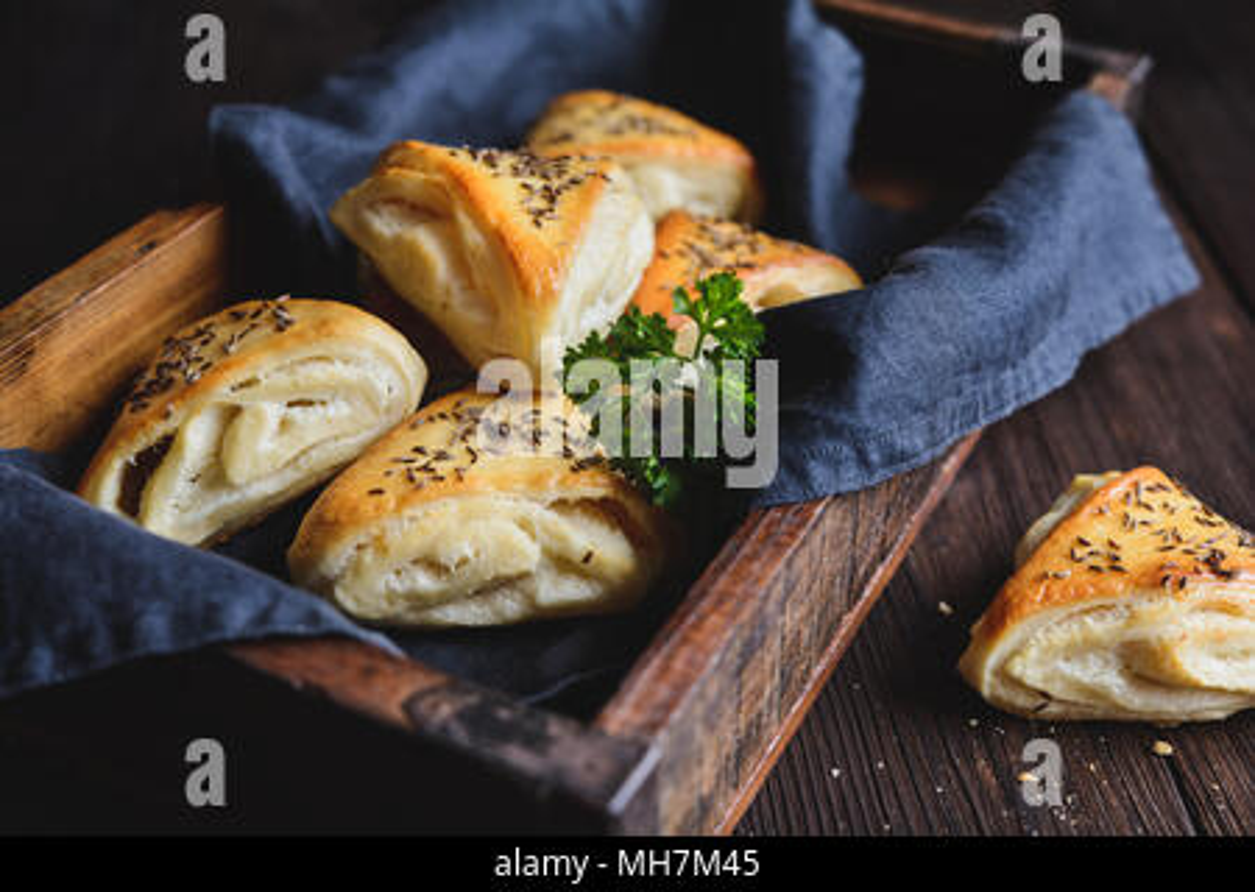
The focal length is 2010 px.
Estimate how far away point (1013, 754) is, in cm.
49.0
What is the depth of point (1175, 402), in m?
0.625
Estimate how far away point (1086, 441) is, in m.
0.606
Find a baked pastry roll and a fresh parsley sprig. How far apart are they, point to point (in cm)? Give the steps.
Baked pastry roll: at (481, 522), depth ≈ 47.2 cm
Fresh parsley sprig: at (673, 377), depth ≈ 49.0 cm
Gap in the image plane ≈ 5.7 cm
Depth gap = 49.0 - 47.2 = 1.8 cm
Total distance = √(gap in the image plane² + depth gap²) = √(5.7² + 1.8²) = 6.0 cm
